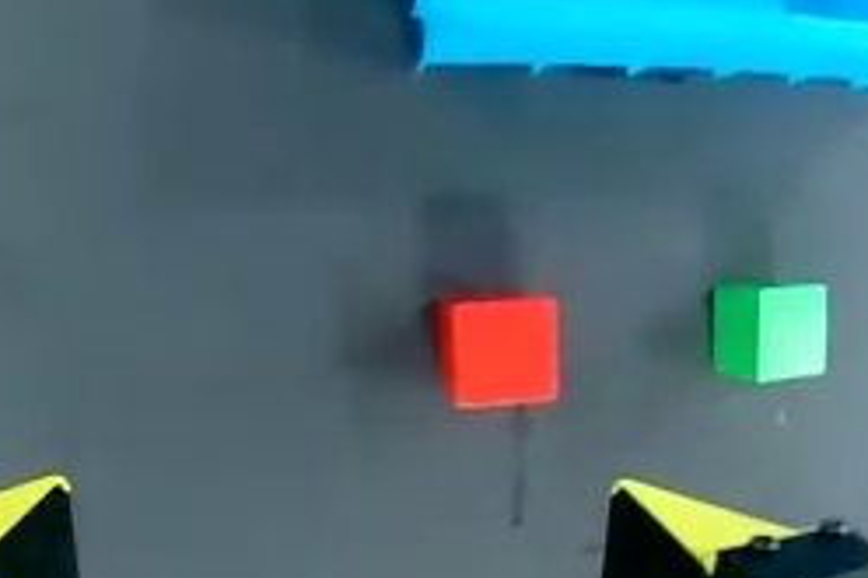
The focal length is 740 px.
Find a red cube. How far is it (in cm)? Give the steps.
Position in the image: (498, 352)
Endpoints: (498, 296), (498, 408)
Apparent size = 408 - 296 = 112 px
True size: about 3.2 cm
Distance = focal length * true size / apparent size = 740 * 3.2 / 112 = 21.1 cm
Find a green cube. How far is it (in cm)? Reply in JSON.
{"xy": [768, 331], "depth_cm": 19.9}
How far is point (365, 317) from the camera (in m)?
0.226
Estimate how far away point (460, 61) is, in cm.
22.6
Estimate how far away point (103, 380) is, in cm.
22.2
